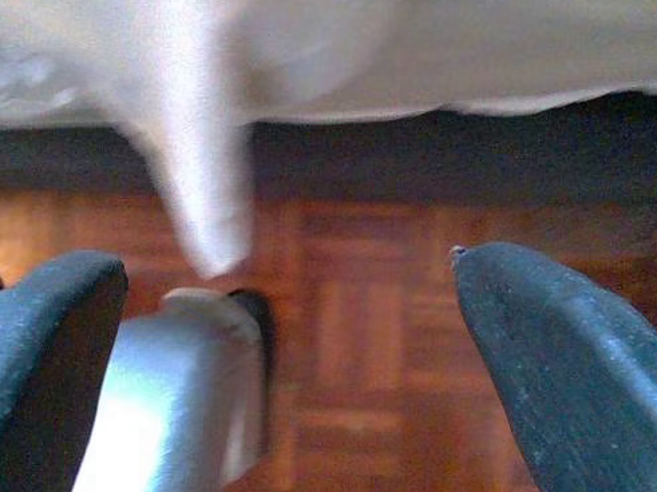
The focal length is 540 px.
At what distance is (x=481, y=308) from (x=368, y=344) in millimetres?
600

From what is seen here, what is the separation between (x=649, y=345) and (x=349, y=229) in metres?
0.60

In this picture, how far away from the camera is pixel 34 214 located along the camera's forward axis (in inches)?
25.99

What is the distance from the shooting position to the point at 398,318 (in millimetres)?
684

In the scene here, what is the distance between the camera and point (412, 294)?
26.78 inches

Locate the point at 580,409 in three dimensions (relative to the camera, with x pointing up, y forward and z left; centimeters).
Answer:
(-2.0, 7.0, -3.1)

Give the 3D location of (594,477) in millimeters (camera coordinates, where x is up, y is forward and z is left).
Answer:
(-28, 67, -32)

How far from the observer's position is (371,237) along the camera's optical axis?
67.2cm

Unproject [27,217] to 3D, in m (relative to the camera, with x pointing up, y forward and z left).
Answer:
(0.037, 0.660, 0.390)

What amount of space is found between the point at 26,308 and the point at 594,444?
73mm

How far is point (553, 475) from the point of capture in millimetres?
76

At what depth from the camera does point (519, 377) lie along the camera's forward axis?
0.275 feet

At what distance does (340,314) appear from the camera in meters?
0.68

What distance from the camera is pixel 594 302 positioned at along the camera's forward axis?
7.3 cm

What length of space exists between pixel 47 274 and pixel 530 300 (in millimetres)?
71

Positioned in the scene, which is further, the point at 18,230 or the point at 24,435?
the point at 18,230

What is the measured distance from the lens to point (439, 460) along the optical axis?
0.69 metres

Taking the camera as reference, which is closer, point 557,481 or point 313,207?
point 557,481

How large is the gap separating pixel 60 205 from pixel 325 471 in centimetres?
48.3

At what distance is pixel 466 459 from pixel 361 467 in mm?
133
